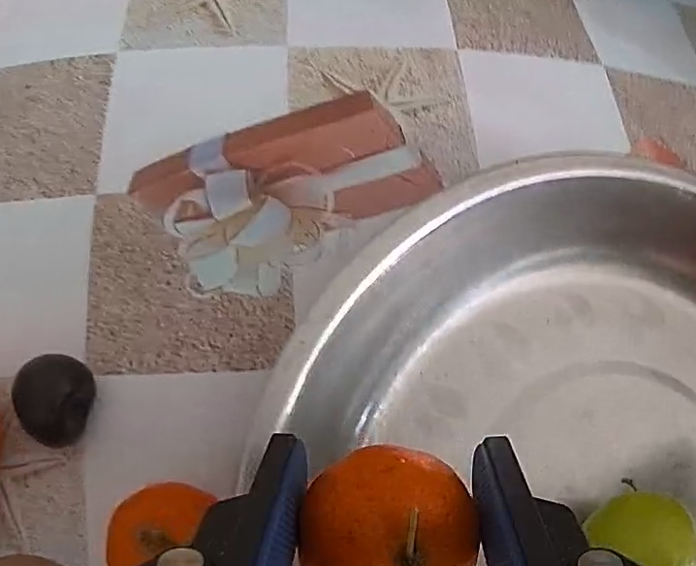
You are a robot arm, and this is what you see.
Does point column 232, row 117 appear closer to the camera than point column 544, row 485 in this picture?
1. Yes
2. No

2. No

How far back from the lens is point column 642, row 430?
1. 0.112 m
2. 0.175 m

2. 0.175 m

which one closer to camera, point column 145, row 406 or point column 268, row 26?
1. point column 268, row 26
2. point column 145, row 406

2. point column 145, row 406

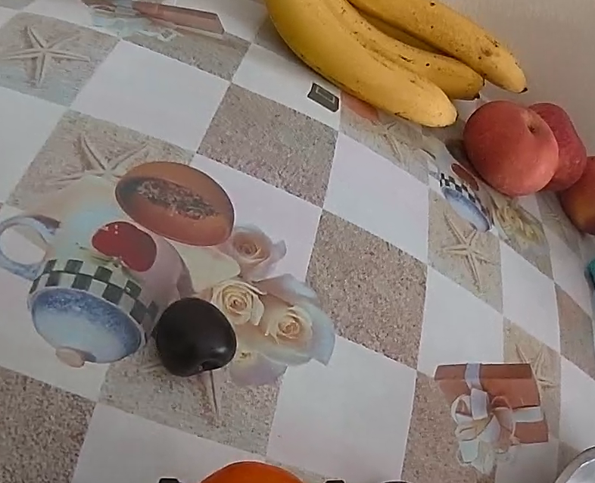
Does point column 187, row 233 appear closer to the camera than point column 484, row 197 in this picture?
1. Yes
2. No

1. Yes

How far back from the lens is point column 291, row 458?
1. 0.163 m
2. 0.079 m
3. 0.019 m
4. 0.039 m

1. 0.163 m

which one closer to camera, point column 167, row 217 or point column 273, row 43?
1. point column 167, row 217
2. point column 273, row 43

1. point column 167, row 217

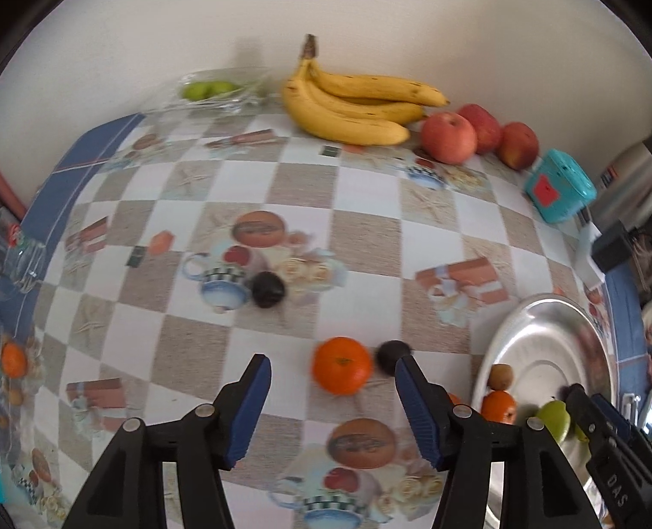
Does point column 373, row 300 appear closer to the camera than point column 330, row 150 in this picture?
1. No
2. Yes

2. Yes

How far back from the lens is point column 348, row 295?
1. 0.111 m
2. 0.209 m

2. 0.209 m

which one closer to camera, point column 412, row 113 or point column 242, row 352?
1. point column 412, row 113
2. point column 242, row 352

2. point column 242, row 352

